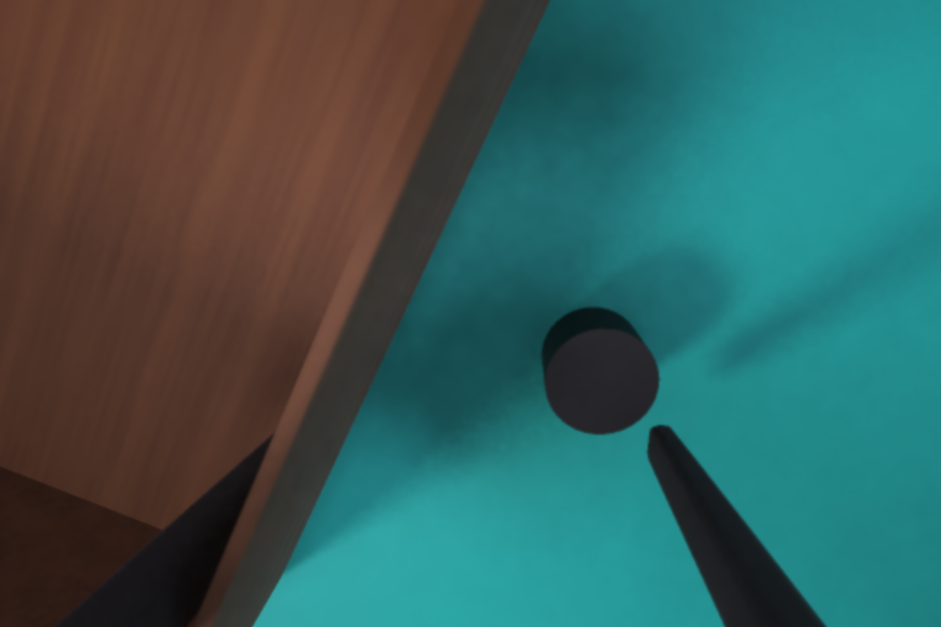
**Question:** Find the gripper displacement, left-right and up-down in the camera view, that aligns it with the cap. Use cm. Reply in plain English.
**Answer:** The move is 3.3cm to the right and 2.1cm up.

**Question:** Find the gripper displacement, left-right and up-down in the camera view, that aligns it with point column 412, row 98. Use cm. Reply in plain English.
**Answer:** The move is 2.0cm to the left and 9.7cm up.

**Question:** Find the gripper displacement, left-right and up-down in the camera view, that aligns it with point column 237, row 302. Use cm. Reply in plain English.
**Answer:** The move is 7.8cm to the left and 3.7cm up.

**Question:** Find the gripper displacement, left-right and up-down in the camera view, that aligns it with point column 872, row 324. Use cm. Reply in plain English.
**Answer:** The move is 12.5cm to the right and 2.9cm up.

